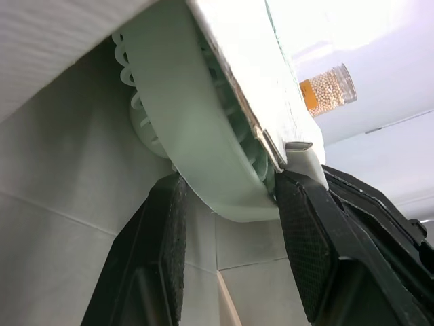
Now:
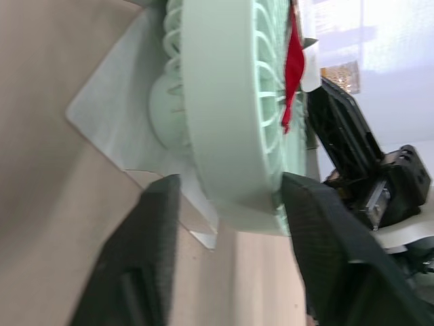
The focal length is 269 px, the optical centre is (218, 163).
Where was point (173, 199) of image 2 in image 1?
on the gripper
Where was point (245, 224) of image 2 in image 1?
moved
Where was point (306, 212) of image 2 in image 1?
on the gripper
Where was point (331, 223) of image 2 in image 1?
on the gripper
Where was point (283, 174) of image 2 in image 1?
on the gripper
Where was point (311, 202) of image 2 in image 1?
on the gripper
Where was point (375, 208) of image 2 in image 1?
out of view
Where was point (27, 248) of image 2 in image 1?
out of view
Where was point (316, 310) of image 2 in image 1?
on the gripper
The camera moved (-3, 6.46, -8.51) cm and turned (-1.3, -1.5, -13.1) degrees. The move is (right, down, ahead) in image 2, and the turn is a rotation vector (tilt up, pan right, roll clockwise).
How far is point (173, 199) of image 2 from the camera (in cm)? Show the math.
In image 1: it moves with the camera, so can't triangulate
Depth ~ 8.2 cm
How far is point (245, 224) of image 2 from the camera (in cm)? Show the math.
In image 1: it moved, so can't triangulate
Depth ~ 10.0 cm
